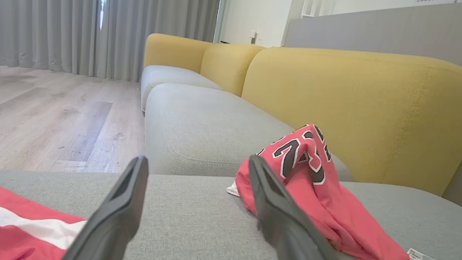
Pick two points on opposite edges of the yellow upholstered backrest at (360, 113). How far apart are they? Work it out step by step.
Actual span ≈ 39.8 cm
Edge pixels: (351, 172), (371, 52)
Span in the image = √((371 − 351)² + (172 − 52)²) = 122 px
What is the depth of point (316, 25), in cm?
150.8
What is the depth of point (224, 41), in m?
3.050
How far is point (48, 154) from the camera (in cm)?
120.2
